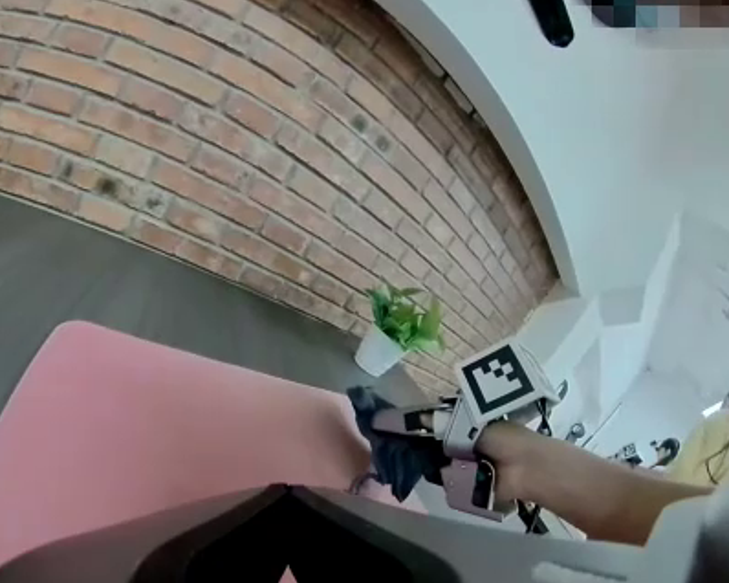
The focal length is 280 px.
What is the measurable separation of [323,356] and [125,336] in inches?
14.60

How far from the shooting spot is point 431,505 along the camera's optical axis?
319mm

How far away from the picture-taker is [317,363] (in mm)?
484

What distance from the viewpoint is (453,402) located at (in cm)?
26.6

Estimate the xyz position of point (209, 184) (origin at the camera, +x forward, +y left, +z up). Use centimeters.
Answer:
(48.3, 28.7, 22.5)

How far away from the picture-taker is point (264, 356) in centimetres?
38.6

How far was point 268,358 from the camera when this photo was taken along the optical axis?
0.39 meters

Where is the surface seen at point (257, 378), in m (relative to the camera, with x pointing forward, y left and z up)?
(0.321, 0.135, -0.110)

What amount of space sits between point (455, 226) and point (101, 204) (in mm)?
869

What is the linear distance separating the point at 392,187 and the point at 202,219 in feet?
1.45

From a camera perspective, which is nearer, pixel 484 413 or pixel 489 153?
pixel 484 413

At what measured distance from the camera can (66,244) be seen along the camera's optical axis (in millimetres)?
278

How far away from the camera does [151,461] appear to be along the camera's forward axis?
132mm

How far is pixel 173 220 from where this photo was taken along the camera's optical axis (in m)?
0.47

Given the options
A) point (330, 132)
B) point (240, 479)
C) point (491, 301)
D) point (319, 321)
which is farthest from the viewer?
point (491, 301)

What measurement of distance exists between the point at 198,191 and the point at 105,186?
0.18 meters

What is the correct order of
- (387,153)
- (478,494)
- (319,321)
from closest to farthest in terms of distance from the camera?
(478,494) → (387,153) → (319,321)

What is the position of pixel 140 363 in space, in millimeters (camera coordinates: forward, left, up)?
(204, 217, -63)

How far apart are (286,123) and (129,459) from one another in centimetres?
60.2

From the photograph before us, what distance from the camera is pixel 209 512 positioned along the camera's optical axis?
0.06 m

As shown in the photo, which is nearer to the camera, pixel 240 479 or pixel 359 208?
pixel 240 479

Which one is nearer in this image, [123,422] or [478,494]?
[123,422]

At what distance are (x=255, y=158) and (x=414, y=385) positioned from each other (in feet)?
2.28
